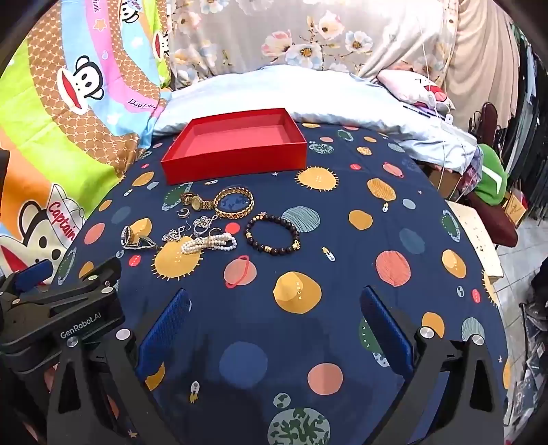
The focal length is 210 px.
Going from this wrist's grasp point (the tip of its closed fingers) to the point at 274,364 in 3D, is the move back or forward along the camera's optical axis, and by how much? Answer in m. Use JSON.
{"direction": "forward", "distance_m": 0.025}

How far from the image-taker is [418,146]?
0.507m

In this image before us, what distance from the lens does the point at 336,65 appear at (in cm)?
94.7

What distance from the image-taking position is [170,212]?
28.9 cm

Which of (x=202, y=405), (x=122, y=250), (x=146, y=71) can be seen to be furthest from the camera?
(x=146, y=71)

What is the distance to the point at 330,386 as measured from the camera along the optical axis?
0.138m

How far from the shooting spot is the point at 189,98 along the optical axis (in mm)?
689

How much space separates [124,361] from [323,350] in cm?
15.9

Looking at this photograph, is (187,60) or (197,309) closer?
(197,309)

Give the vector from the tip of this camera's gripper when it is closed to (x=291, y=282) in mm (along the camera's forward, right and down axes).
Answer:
(80, 16, 16)

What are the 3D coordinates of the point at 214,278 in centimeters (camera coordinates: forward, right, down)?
(21.4, -6.4, 5.0)

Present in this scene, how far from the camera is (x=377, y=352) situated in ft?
0.505

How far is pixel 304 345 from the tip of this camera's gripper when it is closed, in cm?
7.8

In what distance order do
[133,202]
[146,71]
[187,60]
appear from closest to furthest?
[133,202] → [146,71] → [187,60]

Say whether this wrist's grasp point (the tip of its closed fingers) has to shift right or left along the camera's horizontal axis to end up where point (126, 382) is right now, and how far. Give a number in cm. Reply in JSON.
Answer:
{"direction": "left", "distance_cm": 4.6}

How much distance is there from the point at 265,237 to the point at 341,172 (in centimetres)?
18.9

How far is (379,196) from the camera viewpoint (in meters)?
0.298

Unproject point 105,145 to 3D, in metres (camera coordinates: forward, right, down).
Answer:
(0.376, -0.429, -0.214)

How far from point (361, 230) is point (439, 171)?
0.536 m

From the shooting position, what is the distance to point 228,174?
1.100 feet

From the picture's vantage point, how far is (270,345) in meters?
0.166

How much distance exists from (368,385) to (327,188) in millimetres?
267

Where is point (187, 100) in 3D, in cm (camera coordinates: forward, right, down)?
(67.2, -34.4, -51.5)

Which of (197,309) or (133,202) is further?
(133,202)

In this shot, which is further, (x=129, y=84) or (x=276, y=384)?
(x=129, y=84)

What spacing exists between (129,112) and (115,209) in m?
0.418

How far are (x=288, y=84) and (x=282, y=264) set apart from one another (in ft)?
3.018
